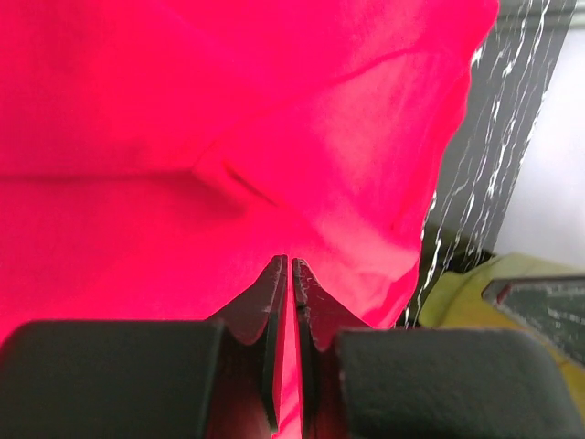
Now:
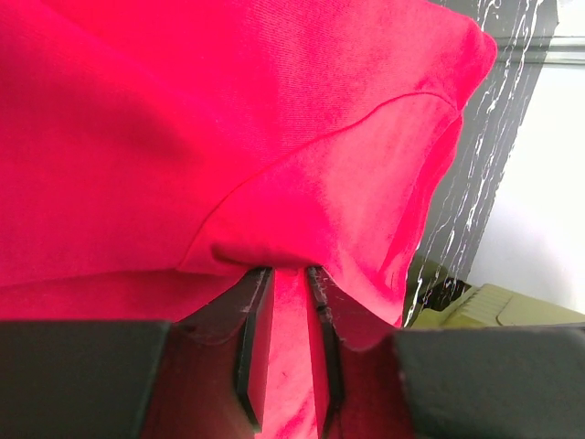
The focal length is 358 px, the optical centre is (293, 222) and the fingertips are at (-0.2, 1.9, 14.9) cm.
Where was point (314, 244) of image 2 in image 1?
[323, 181]
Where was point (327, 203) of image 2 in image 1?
[333, 147]
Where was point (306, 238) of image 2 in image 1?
[315, 174]
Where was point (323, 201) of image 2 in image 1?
[328, 144]
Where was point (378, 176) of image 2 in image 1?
[384, 127]
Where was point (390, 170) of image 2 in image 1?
[396, 122]
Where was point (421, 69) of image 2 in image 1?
[420, 26]
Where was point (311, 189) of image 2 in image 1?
[315, 132]
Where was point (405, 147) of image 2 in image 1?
[409, 101]
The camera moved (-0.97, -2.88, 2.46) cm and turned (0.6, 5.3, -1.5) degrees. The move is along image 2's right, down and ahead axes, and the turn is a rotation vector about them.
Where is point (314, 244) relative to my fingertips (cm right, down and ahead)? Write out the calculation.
Same point in image 1: (323, 181)
Lens distortion: small
With the camera's turn undone = (323, 181) rotated by (-0.6, -5.3, 1.5) degrees = (291, 185)
Parallax in y = 185 - 244 = -59 px
Pixels from centre = 185 - 222 = -37 px
Depth = (focal length × move down - pixels from centre × move ahead) / parallax = (358 × (-2.88) - (-37) × 2.46) / (-59) = (-1031.04 - (-91.02)) / (-59) = -940.02 / (-59) = 15.9 cm
Right of the camera = (x - centre x) × depth / focal length = (314 - 293) × 15.9 / 358 = 0.9 cm
Down from the camera = (y - centre y) × depth / focal length = (244 - 222) × 15.9 / 358 = 1.0 cm
Offset = (right, down, depth) - fingertips = (0.9, 1.0, 15.9) - (-0.2, 1.9, 14.9) = (1.1, -0.9, 1.0) cm
Would closing now pinch that exact spot? maybe
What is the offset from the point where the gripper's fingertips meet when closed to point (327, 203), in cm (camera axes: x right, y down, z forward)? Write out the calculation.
Same point in image 1: (333, 147)
Lens distortion: small
With the camera's turn undone = (333, 147) rotated by (-0.6, -5.3, 1.5) degrees = (302, 152)
Parallax in y = 152 - 203 = -51 px
Pixels from centre = 152 - 222 = -70 px
Depth = (focal length × move down - pixels from centre × move ahead) / parallax = (358 × (-2.88) - (-70) × 2.46) / (-51) = (-1031.04 - (-172.2)) / (-51) = -858.84 / (-51) = 16.8 cm
Right of the camera = (x - centre x) × depth / focal length = (327 - 293) × 16.8 / 358 = 1.6 cm
Down from the camera = (y - centre y) × depth / focal length = (203 - 222) × 16.8 / 358 = -0.9 cm
Offset = (right, down, depth) - fingertips = (1.6, -0.9, 16.8) - (-0.2, 1.9, 14.9) = (1.8, -2.8, 1.9) cm
Would closing now pinch that exact spot? no
